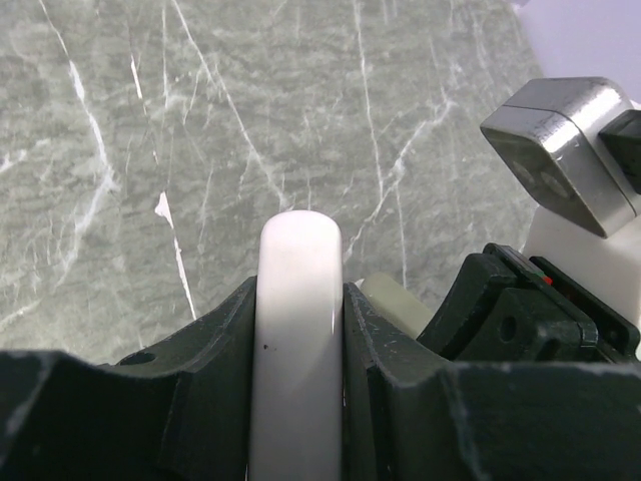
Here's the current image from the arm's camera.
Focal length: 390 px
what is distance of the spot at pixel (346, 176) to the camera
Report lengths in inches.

14.3 in

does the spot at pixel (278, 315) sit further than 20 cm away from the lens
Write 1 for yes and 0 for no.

0

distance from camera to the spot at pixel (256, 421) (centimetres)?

11.2 cm

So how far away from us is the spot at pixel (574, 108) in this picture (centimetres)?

9.9 cm

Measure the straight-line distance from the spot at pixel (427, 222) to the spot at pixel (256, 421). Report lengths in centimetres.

31.7 cm

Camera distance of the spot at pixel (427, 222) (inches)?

15.5 in

